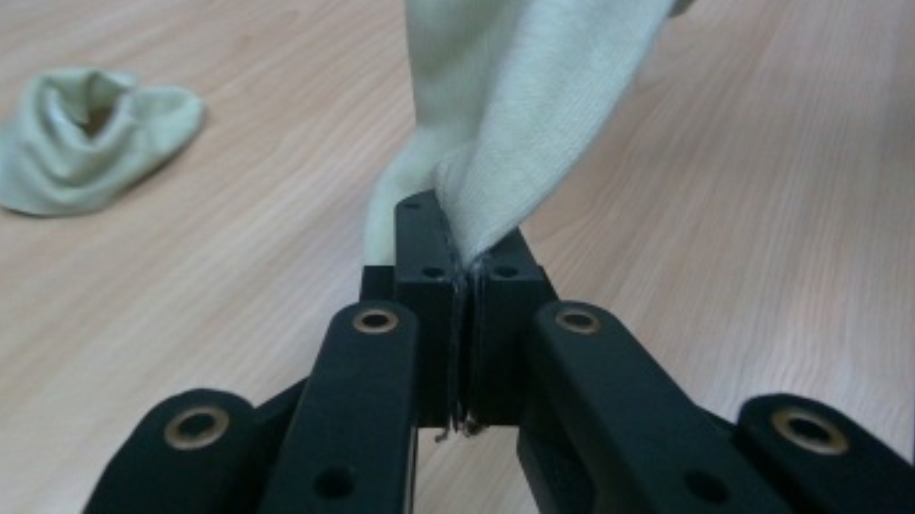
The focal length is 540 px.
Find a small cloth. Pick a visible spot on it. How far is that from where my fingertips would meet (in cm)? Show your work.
Where the fingertips would meet: at (441, 254), depth: about 11.4 cm
Small cloth: at (94, 131), depth: about 24.3 cm
Ahead = object depth - fingertip depth = 24.3 - 11.4 = 12.9 cm
Right of the fingertips: about -14.8 cm
Down from the fingertips: about -4.8 cm
Straight-line distance = sqrt(ahead^2 + right^2 + down^2) = sqrt(12.9^2 + (-14.8)^2 + (-4.8)^2) = 20.2 cm
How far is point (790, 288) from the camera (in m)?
0.19
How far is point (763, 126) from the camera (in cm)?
26.3
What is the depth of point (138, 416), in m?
0.17
